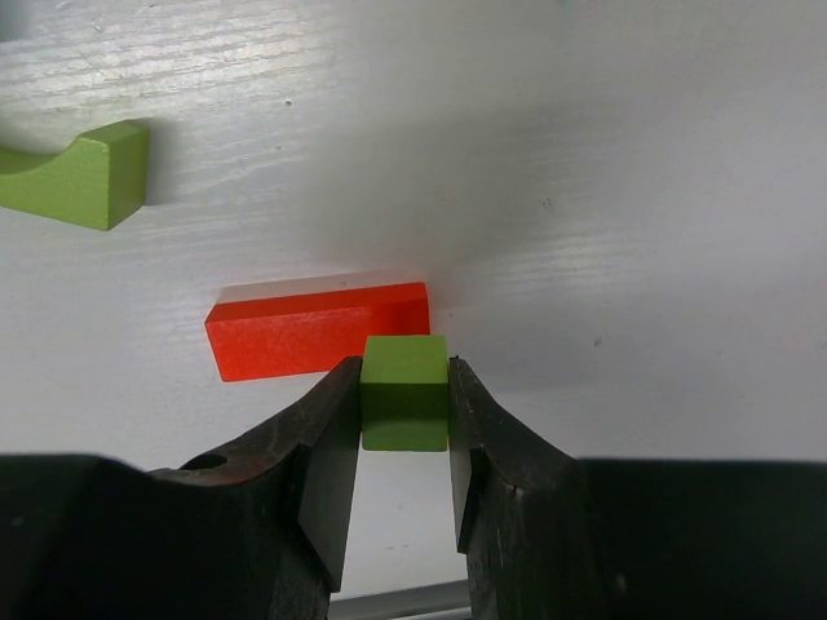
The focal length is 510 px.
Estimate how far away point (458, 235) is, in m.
0.174
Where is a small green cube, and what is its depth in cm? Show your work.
Position in the image: (403, 392)
Edge pixels: (404, 336), (404, 451)
Apparent span = 451 - 336 = 115 px
Actual span ≈ 3.3 cm
Distance = focal length · actual span / apparent span = 510 · 3.3 / 115 = 14.6 cm
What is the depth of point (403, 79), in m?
0.150
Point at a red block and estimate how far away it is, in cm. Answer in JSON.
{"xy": [318, 328], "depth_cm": 17.2}
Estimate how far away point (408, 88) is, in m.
0.151
